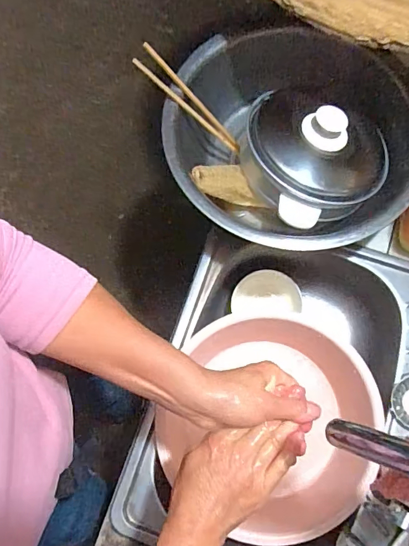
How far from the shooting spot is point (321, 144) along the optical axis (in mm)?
643

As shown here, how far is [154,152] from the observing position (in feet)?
2.357

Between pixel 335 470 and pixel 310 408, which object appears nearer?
pixel 310 408

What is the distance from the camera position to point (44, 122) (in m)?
0.682

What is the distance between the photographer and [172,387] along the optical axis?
1.271 ft

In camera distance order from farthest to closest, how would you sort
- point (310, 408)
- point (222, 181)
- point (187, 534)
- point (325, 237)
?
1. point (222, 181)
2. point (325, 237)
3. point (310, 408)
4. point (187, 534)

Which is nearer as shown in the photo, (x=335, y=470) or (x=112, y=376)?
(x=112, y=376)

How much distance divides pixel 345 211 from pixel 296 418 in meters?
0.360

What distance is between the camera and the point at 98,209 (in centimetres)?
75.5

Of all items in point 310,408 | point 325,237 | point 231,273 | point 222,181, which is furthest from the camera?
point 231,273

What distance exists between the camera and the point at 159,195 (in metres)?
0.752

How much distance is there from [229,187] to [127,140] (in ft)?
0.619

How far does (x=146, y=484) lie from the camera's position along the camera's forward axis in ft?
1.935

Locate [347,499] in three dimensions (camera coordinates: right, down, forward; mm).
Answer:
(202, 322, 561)

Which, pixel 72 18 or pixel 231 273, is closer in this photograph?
pixel 72 18

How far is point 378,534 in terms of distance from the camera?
559mm

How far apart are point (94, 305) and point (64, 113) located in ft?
1.340

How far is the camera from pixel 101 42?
62.7 cm

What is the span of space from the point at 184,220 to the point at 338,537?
551mm

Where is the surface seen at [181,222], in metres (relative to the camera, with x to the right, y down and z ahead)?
(-0.038, -0.080, 0.763)

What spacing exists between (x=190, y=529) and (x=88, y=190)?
55.5 cm

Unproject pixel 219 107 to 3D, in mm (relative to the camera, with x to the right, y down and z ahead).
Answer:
(28, -274, 760)

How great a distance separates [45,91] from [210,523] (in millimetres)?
614
